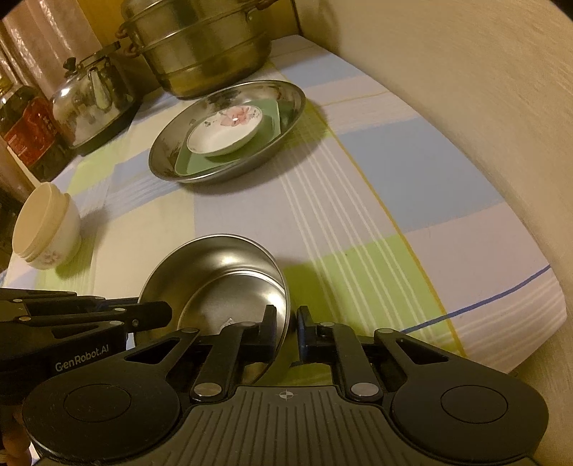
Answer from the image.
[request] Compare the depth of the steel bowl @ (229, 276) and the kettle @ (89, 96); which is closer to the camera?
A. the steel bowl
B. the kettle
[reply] A
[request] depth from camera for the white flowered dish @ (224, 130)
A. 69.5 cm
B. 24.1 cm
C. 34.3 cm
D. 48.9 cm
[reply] C
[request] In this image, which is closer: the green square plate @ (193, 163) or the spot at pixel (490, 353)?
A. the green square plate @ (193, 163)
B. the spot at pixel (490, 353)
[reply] B
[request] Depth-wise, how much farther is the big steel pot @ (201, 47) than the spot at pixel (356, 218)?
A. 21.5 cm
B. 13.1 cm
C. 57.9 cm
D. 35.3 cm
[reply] B
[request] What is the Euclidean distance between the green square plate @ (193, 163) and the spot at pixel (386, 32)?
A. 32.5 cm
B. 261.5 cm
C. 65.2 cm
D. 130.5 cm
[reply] A
